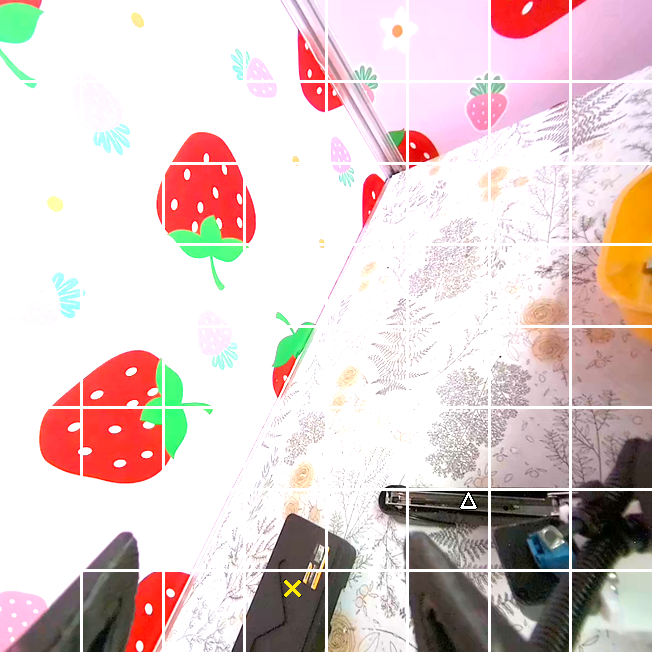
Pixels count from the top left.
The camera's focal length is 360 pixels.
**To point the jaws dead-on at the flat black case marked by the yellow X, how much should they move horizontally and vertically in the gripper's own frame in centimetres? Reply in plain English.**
Just 2.2 centimetres right and 29.1 centimetres down.

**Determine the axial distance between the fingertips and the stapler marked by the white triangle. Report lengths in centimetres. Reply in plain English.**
The stapler marked by the white triangle is 15.6 centimetres ahead.

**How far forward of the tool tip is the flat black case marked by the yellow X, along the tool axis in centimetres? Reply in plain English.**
16.8 centimetres more.

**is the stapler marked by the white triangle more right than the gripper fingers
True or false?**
true

